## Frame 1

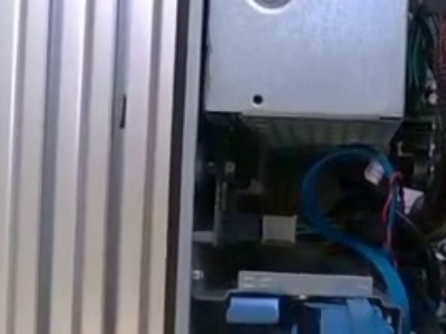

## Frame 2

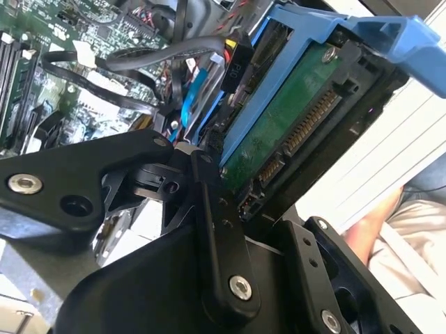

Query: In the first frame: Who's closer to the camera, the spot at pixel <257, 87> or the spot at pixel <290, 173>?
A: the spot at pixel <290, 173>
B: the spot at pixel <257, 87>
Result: B
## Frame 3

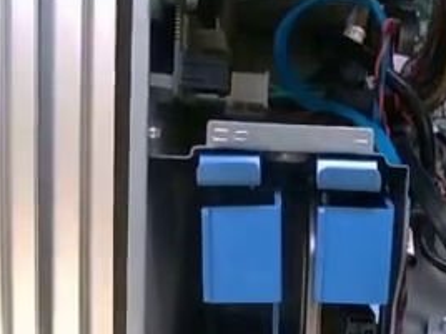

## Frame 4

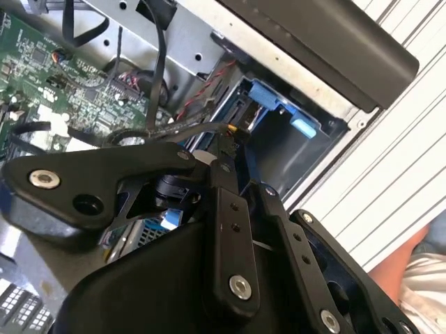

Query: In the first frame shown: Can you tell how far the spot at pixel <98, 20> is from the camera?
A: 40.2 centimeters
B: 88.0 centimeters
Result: A
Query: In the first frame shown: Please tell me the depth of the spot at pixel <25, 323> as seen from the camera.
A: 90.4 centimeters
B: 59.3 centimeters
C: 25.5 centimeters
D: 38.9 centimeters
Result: D
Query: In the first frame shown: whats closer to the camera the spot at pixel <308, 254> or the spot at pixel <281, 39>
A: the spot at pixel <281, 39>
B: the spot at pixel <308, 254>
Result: A
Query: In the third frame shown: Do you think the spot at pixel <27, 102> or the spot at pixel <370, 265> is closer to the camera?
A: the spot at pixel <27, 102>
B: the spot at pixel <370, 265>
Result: B
